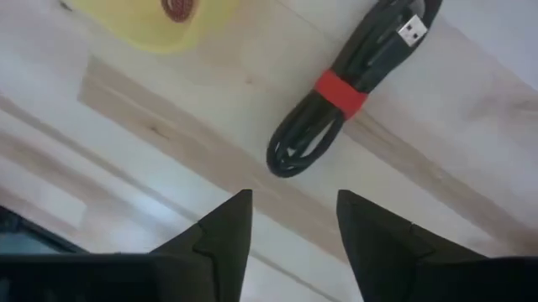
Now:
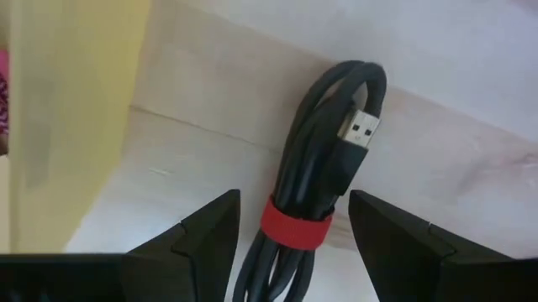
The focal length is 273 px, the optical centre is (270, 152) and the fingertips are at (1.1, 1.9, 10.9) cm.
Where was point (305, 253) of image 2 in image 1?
[339, 117]
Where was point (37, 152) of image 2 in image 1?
out of view
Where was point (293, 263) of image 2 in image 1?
[328, 117]
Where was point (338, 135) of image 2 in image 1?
[394, 29]
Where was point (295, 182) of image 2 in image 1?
[352, 56]
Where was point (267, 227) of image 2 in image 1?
[320, 85]
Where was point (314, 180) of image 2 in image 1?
[366, 57]
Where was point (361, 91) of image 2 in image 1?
[418, 2]
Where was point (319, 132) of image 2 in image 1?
[383, 24]
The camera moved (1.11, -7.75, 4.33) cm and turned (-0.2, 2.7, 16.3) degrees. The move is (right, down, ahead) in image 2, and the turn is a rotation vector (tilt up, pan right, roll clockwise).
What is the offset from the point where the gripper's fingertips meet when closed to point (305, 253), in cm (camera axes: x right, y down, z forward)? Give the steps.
Same point in image 1: (339, 117)
Lens distortion: small
Without the rotation = (339, 117) rotated by (0.2, -2.7, -16.3) degrees = (313, 100)
Parallax in y = 100 - 253 = -153 px
Pixels from centre = 100 - 152 = -52 px
Depth = (focal length * move down - pixels from centre * move ahead) / parallax = (273 * (-7.75) - (-52) * 4.33) / (-153) = (-2115.75 - (-225.16)) / (-153) = -1890.59 / (-153) = 12.4 cm
Right of the camera = (x - centre x) * depth / focal length = (305 - 270) * 12.4 / 273 = 1.6 cm
Down from the camera = (y - centre y) * depth / focal length = (253 - 152) * 12.4 / 273 = 4.6 cm
From the fingertips = (right, down, depth) - fingertips = (1.6, 4.6, 12.4) - (1.1, 1.9, 10.9) = (0.5, 2.7, 1.5) cm
Is that point where the fingertips would close? no
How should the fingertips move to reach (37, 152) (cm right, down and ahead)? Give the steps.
Same point in image 1: out of view, so can't triangulate
Depth: about 10.8 cm
Right of the camera = (x - centre x) * depth / focal length = (37 - 270) * 10.8 / 273 = -9.2 cm
Down from the camera = (y - centre y) * depth / focal length = (152 - 152) * 10.8 / 273 = 0.0 cm
From the fingertips = (right, down, depth) - fingertips = (-9.2, 0.0, 10.8) - (1.1, 1.9, 10.9) = (-10.3, -1.9, -0.1) cm
Is that point where the fingertips would close? no
